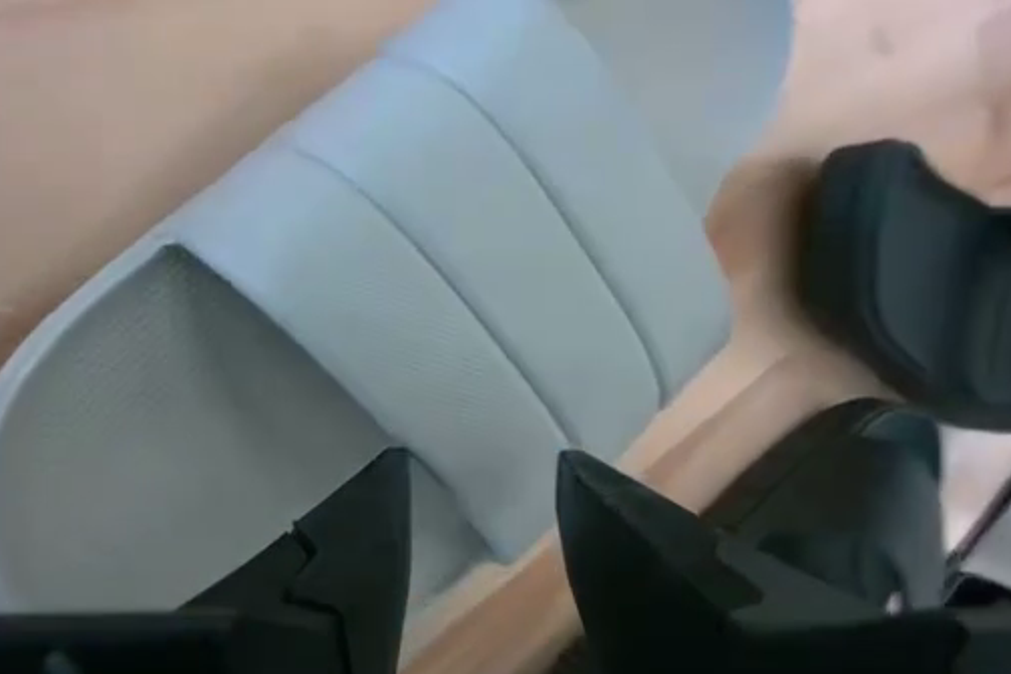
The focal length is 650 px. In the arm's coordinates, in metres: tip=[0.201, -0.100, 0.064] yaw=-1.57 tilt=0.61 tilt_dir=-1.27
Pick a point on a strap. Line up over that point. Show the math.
Strap: pixel (473, 465)
Going straight down, the gripper lands at: (437, 450)
Gap right in the picture ≈ 0.008 m
Gap up in the picture ≈ -0.005 m
Picture right, in the arm's axes = (cos(yaw), sin(yaw)) = (cos(-1.57), sin(-1.57)) = (0.001, -1.000)
Picture up, in the arm's axes = (-sin(yaw), cos(yaw)) = (1.000, 0.001)
Move = gap right × picture right + gap up × picture up = 0.008 × (0.001, -1.000) + (-0.005) × (1.000, 0.001) = (-0.005, -0.008) m
Goal = tip + move = (0.201, -0.100) + (-0.005, -0.008) = (0.196, -0.108) m
Length of the move = √((-0.005)² + (-0.008)²) = 0.009 m
Lined up to begin with (within 0.02 m)? 0.009 < 0.02, so yes
